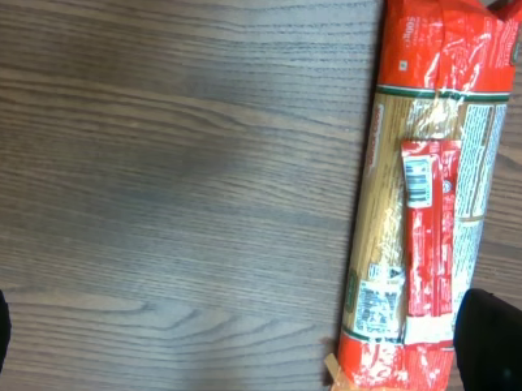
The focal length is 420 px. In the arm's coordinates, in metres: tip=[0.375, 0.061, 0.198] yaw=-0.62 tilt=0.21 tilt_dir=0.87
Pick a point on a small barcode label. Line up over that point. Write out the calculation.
Small barcode label: at (415, 163)
Going straight down, the gripper lands at: (220, 139)
Gap right in the picture ≈ 0.119 m
Gap up in the picture ≈ -0.006 m
Picture right, in the arm's axes = (cos(yaw), sin(yaw)) = (cos(-0.62), sin(-0.62)) = (0.814, -0.581)
Picture up, in the arm's axes = (-sin(yaw), cos(yaw)) = (0.581, 0.814)
Move = gap right * picture right + gap up * picture up = 0.119 * (0.814, -0.581) + (-0.006) * (0.581, 0.814) = (0.093, -0.074) m
New position = tip + move = (0.375, 0.061) + (0.093, -0.074) = (0.468, -0.013) m
Length of the move = sqrt(0.093^2 + (-0.074)^2) = 0.119 m
Lined up already (within 0.02 m)? 0.119 >= 0.02, so no
